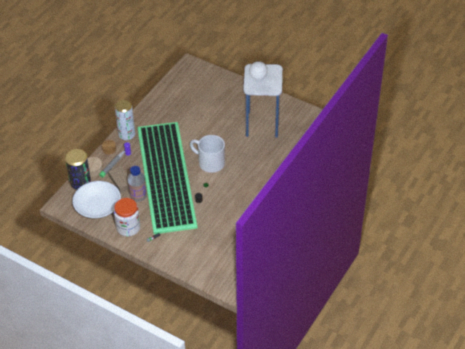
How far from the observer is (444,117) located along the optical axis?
435.7 centimetres

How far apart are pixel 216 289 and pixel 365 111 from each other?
71.8 cm

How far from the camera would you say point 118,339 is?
9.016 ft

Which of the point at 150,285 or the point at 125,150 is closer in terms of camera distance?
the point at 125,150

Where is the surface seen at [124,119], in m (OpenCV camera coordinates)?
(-0.335, -0.171, 3.297)

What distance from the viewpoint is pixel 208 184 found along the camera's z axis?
3.244 m

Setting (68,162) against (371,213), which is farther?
(371,213)

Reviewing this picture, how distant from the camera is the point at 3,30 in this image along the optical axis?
15.540ft

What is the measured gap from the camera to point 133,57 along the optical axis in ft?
15.142

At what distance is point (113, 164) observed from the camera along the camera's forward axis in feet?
10.787

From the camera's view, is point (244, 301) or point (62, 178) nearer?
point (244, 301)

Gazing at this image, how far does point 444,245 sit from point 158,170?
1.236m

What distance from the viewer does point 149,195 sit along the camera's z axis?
3.201m

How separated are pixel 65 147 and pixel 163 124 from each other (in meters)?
0.977

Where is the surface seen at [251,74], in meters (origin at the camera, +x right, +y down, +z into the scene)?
(0.059, -0.304, 3.228)

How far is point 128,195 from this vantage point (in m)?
3.220

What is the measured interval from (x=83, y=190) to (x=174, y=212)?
0.950ft
